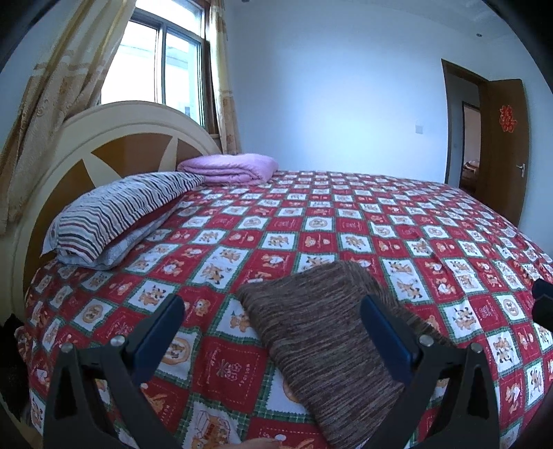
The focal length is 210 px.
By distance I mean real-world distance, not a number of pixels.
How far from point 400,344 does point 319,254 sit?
1.314ft

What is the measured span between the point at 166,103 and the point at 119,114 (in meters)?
0.591

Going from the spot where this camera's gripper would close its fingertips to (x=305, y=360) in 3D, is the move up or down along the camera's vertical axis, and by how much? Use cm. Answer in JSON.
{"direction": "down", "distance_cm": 9.6}

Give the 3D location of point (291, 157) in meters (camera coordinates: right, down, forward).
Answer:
(0.225, -0.842, 2.174)

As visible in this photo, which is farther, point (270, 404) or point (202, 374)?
point (202, 374)

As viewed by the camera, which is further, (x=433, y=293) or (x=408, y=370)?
(x=433, y=293)

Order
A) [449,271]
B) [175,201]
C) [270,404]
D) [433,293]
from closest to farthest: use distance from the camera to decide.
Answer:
1. [270,404]
2. [433,293]
3. [449,271]
4. [175,201]

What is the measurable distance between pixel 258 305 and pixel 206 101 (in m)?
1.859

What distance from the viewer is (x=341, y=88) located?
5.728 ft

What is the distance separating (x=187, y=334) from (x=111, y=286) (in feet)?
0.761

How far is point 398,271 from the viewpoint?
38.0cm

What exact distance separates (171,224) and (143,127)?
632mm

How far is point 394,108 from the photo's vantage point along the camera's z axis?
1.692 m

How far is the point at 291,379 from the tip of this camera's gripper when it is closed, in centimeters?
12.2

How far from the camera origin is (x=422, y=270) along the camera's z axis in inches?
14.47

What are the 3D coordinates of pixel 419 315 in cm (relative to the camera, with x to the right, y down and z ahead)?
(24.1, 13.1, 26.1)

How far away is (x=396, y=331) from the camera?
0.234ft

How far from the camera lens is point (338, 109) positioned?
1859 millimetres

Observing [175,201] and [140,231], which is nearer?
[140,231]

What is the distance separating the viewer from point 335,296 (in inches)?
11.08

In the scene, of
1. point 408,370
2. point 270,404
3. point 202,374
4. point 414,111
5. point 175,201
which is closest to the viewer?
point 408,370

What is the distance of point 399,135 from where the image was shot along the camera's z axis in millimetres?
1809

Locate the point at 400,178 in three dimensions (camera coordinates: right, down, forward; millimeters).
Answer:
(920, -403, 1258)

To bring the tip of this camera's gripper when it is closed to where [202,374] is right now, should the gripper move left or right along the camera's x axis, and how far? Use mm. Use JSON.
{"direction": "left", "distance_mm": 81}

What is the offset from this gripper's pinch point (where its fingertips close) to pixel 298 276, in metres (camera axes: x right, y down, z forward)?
(0.043, 0.029, 0.191)

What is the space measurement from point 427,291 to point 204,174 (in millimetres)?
1117

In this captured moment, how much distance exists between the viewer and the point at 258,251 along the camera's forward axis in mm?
480
